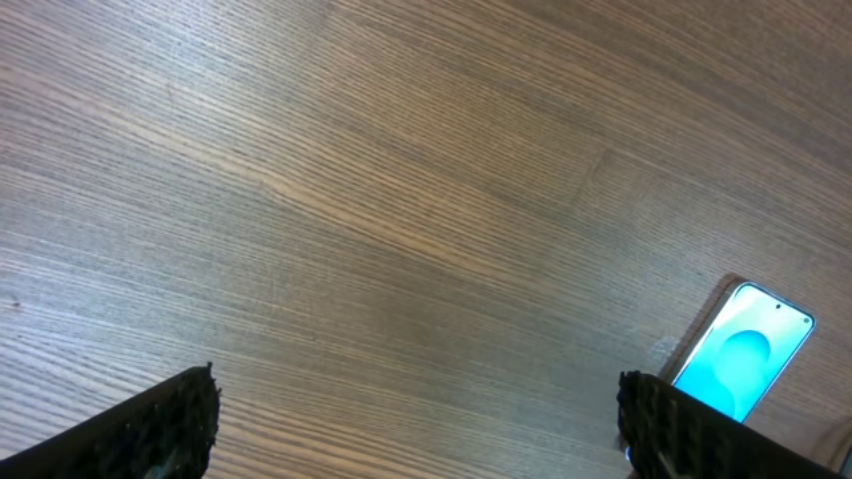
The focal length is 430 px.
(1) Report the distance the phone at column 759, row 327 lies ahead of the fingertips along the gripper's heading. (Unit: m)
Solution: around 0.159 m
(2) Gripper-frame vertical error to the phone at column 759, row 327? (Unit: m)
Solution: down by 0.104 m
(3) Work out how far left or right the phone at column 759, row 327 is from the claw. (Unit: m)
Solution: right by 0.221 m
